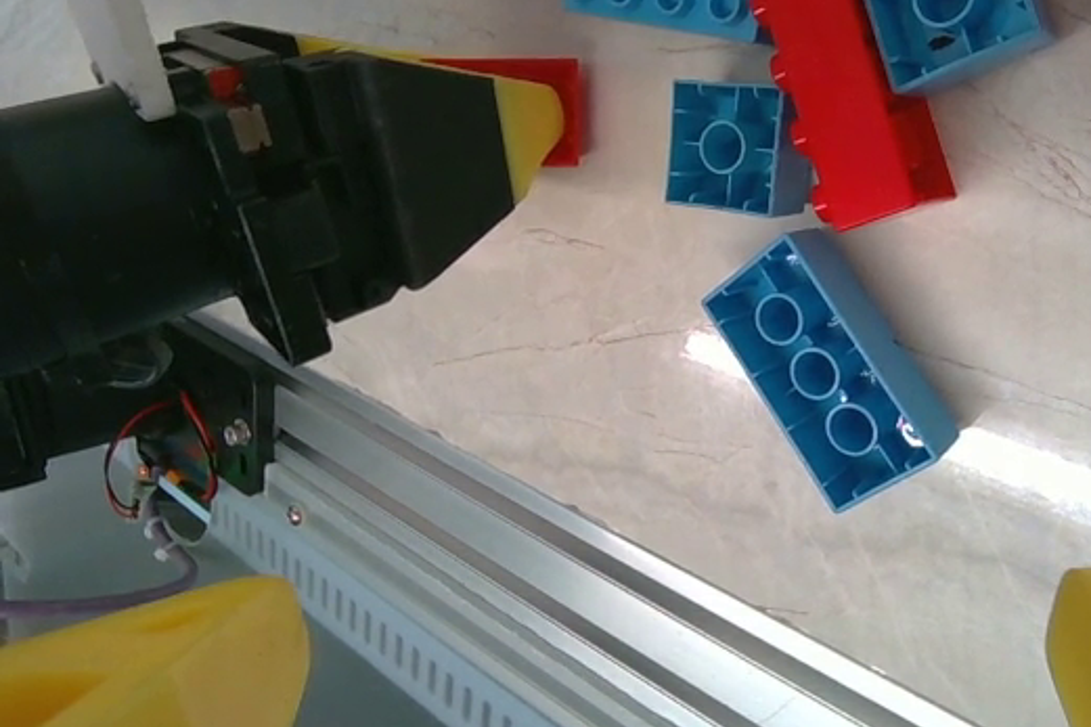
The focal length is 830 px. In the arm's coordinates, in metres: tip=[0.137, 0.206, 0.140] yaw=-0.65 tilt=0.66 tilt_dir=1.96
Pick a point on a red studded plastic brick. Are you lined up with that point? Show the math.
Red studded plastic brick: at (867, 139)
Spot straight below the gripper: (972, 380)
Error right in the image ≈ -0.016 m
Error up in the image ≈ 0.058 m
Image right, in the arm's axes = (cos(yaw), sin(yaw)) = (cos(-0.65), sin(-0.65)) = (0.796, -0.605)
Image up, in the arm's axes = (-sin(yaw), cos(yaw)) = (0.605, 0.796)
Move = error right × image right + error up × image up = -0.016 × (0.796, -0.605) + 0.058 × (0.605, 0.796) = (0.022, 0.056) m
New position = tip + move = (0.137, 0.206) + (0.022, 0.056) = (0.159, 0.262) m
Distance to move = √(0.022² + 0.056²) = 0.060 m
Lined up (within 0.02 m)? 0.060 ≥ 0.02, so no
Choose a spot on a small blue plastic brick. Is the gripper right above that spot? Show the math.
Small blue plastic brick: at (849, 397)
Spot straight below the gripper: (972, 380)
Error right in the image ≈ -0.025 m
Error up in the image ≈ -0.003 m
Image right, in the arm's axes = (cos(yaw), sin(yaw)) = (cos(-0.65), sin(-0.65)) = (0.796, -0.605)
Image up, in the arm's axes = (-sin(yaw), cos(yaw)) = (0.605, 0.796)
Move = error right × image right + error up × image up = -0.025 × (0.796, -0.605) + (-0.003) × (0.605, 0.796) = (-0.022, 0.013) m
New position = tip + move = (0.137, 0.206) + (-0.022, 0.013) = (0.115, 0.219) m
Distance to move = √((-0.022)² + 0.013²) = 0.026 m
Lined up (within 0.02 m)? 0.026 ≥ 0.02, so no
